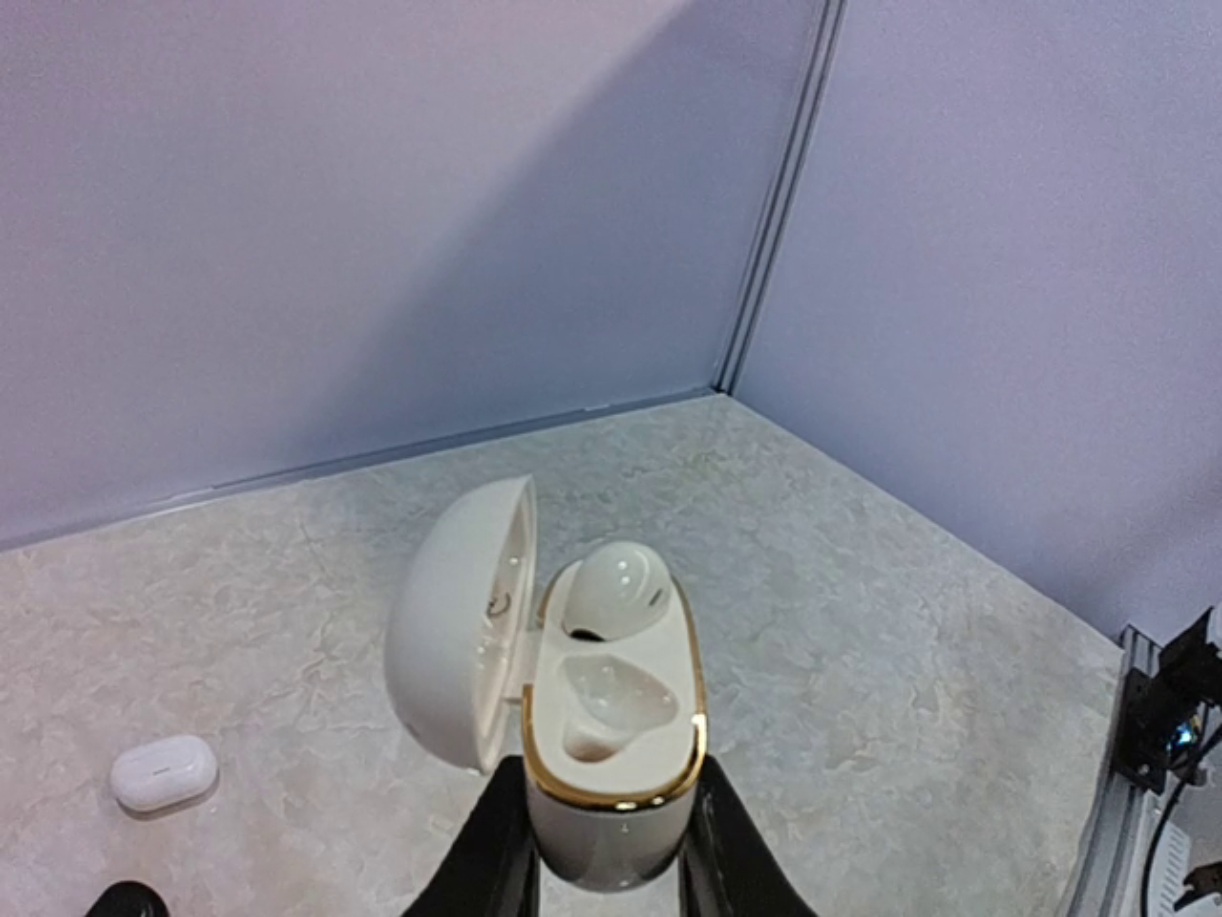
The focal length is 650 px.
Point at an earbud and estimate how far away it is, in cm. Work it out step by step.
Position in the image: (621, 583)
Endpoints: (573, 584), (670, 600)
Size in the image = sqrt((670 - 573)^2 + (600 - 584)^2) = 98 px
True size: about 1.4 cm
Depth = focal length * true size / size in the image = 650 * 1.4 / 98 = 9.3 cm
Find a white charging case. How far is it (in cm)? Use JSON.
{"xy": [613, 711], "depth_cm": 7.6}
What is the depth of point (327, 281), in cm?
53.5
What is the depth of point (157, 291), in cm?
42.9
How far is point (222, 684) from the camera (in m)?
0.361
